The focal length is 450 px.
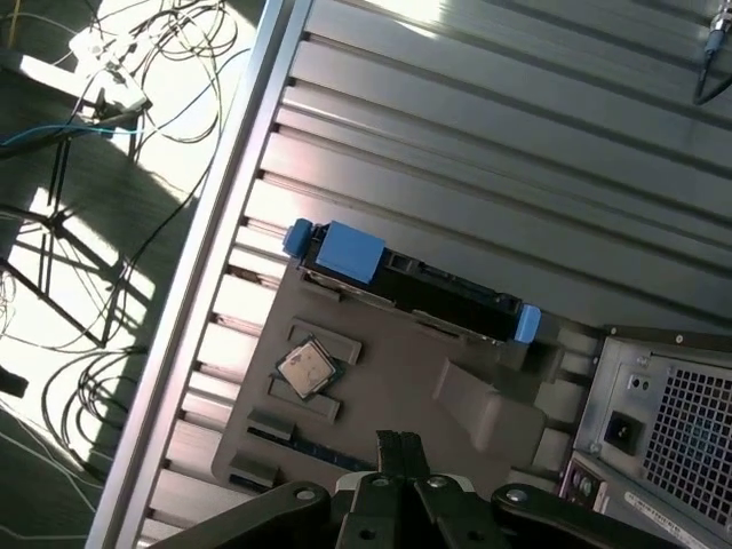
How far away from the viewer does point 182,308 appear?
355 millimetres

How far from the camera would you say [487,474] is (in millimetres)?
351

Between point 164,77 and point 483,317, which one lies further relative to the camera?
point 164,77

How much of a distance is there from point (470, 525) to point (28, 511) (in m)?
1.525

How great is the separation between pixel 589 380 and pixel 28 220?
4.258 feet

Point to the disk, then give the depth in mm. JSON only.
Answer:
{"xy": [446, 301], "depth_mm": 205}

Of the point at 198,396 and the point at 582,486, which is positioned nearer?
the point at 582,486

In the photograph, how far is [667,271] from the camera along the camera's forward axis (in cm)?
36.7

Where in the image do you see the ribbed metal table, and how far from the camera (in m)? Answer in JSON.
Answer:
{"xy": [516, 150], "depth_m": 0.368}

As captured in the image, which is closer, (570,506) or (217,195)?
(570,506)

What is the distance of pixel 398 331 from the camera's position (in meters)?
0.350

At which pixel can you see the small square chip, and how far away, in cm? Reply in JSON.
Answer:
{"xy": [307, 368], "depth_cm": 33.7}

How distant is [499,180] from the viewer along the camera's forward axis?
14.43 inches

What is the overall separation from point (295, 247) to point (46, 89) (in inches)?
53.93

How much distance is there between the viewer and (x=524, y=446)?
0.213 metres

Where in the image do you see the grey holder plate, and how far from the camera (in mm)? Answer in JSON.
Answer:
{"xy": [383, 383], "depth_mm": 349}

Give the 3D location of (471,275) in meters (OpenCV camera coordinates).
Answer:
(0.085, -0.004, 0.362)

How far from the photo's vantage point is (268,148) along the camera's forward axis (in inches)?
14.27

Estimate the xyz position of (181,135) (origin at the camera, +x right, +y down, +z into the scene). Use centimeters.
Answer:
(-49.6, -39.0, 120.7)

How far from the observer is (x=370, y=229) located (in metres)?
0.363

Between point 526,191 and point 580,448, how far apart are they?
0.680ft
